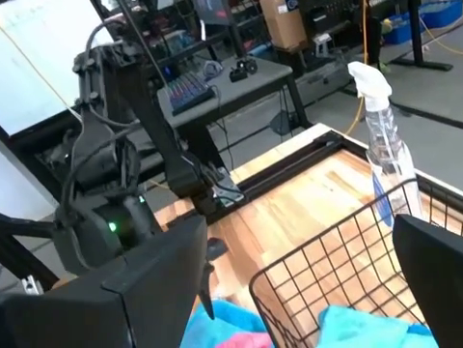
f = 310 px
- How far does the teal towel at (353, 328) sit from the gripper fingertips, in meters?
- approx 0.300 meters
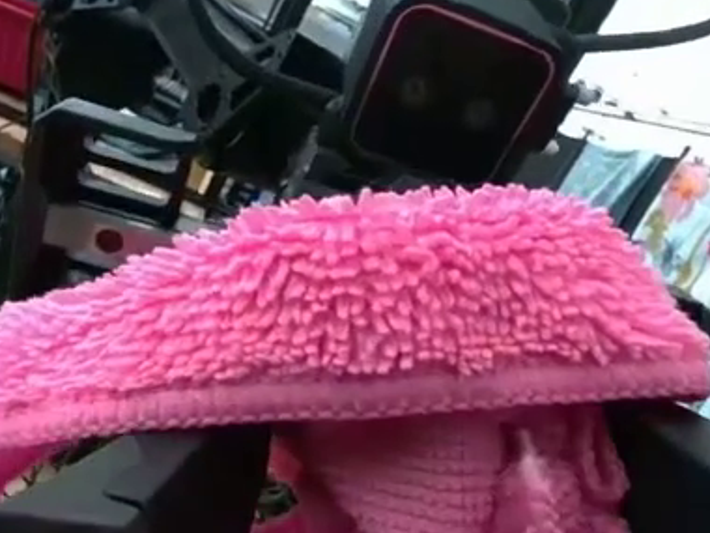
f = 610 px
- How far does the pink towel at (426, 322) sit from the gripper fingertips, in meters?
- approx 0.037 meters
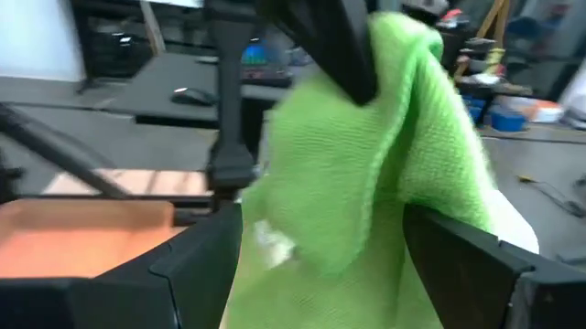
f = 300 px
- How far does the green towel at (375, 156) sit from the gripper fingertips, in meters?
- approx 0.027 meters
